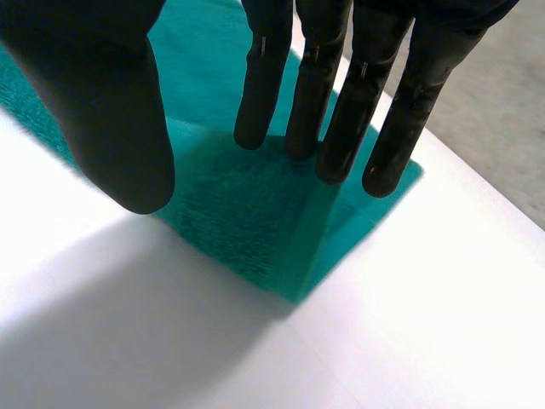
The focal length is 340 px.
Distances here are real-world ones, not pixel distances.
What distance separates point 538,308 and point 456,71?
1.292 feet

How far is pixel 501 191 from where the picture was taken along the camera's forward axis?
57.1 cm

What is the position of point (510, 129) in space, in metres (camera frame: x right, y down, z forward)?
(0.390, -0.116, 0.538)

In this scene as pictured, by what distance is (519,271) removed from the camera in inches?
14.69

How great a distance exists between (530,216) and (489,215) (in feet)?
0.59

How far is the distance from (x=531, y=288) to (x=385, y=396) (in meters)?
0.28

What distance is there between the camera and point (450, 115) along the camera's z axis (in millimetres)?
579

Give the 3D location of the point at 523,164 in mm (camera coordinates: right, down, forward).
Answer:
(415, -60, 544)

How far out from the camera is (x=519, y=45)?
0.50 meters

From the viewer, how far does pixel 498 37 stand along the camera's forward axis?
509 mm

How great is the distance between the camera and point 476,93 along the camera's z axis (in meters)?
0.55

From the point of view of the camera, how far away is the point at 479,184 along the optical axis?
1.751 feet

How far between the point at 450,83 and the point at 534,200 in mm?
240

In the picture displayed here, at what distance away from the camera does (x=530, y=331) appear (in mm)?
295

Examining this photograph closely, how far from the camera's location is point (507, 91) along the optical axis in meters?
0.52

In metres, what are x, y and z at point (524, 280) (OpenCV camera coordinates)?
(0.280, 0.086, 0.363)
